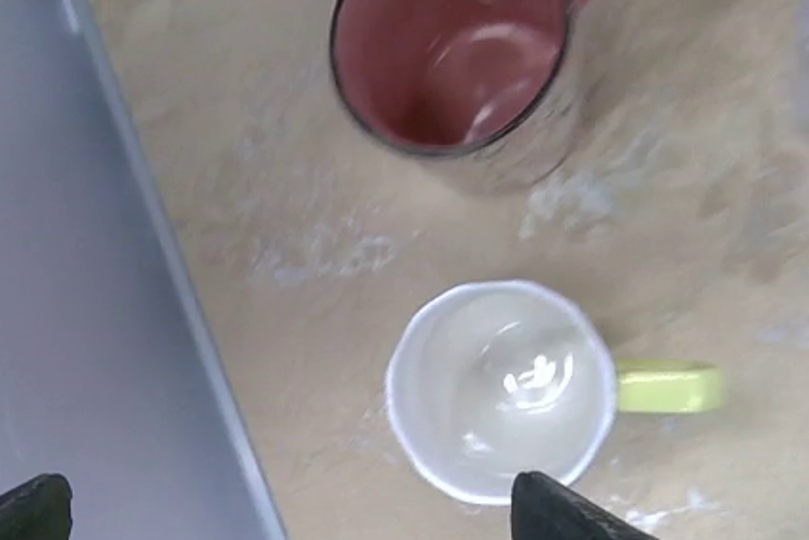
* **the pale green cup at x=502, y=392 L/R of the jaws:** right
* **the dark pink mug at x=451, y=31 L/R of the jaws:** right
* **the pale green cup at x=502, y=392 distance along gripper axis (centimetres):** 17
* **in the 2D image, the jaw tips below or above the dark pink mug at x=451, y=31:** below
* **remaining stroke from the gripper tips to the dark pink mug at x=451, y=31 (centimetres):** 27
